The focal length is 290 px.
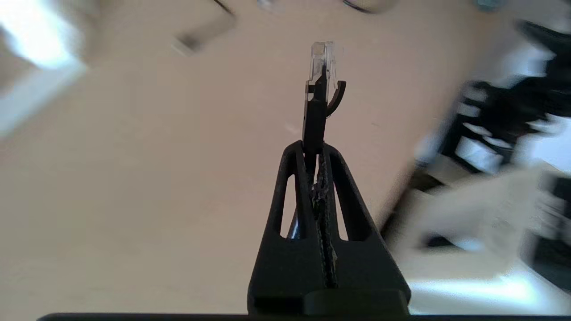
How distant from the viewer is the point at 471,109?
18.98 inches

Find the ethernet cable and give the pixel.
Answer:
(322, 67)
